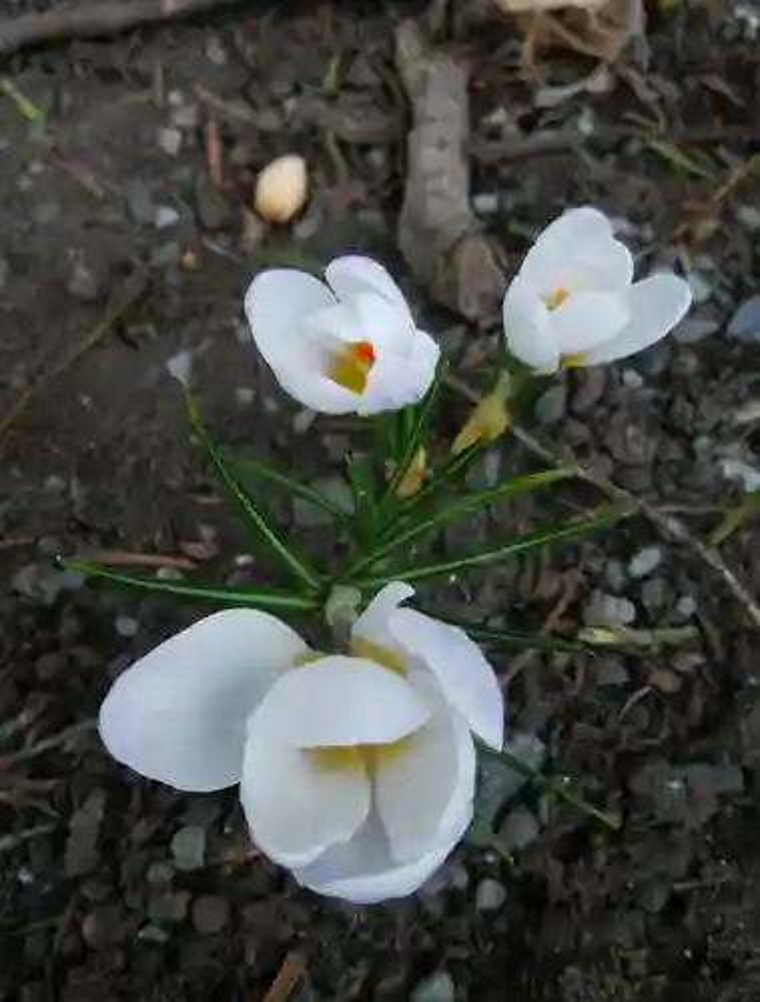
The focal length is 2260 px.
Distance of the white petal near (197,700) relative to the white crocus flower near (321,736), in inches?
around 1.0 inches
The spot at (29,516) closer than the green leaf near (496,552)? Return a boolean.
false
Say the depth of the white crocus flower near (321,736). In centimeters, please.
around 30.7 centimeters
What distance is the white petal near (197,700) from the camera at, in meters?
around 0.326 meters
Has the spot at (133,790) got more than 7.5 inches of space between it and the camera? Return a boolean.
true
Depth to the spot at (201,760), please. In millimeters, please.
around 327 millimeters
